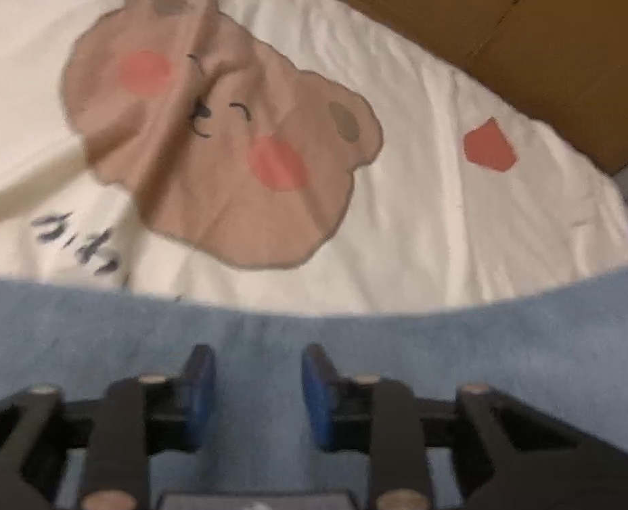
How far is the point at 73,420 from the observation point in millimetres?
84

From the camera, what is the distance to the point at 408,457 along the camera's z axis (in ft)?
0.23

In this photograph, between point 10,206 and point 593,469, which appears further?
point 10,206

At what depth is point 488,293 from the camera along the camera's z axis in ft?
1.03

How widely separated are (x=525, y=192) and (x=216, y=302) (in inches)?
10.93

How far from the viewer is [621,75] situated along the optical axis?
1.225 feet

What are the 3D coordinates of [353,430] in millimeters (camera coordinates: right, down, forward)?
(8, 36, 96)

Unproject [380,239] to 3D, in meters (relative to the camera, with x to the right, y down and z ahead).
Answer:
(0.038, -0.008, 0.285)

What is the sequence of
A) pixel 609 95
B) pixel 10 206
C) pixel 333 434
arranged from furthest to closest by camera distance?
pixel 609 95, pixel 10 206, pixel 333 434

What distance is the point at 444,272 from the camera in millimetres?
303

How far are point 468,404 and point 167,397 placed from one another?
0.06 m

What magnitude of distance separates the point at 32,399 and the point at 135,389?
21mm

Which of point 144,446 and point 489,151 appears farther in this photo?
point 489,151

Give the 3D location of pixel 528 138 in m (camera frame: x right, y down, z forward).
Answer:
(0.190, -0.097, 0.400)

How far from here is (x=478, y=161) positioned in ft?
1.25

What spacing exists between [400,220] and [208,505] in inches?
10.22

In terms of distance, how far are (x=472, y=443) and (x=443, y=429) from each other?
0.01 m

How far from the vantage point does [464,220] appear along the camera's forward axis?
338mm

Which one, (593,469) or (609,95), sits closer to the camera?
(593,469)

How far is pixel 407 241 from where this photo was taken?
0.978 ft

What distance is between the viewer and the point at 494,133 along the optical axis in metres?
0.40

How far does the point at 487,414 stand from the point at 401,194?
24.3cm

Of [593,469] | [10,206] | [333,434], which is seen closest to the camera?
[593,469]
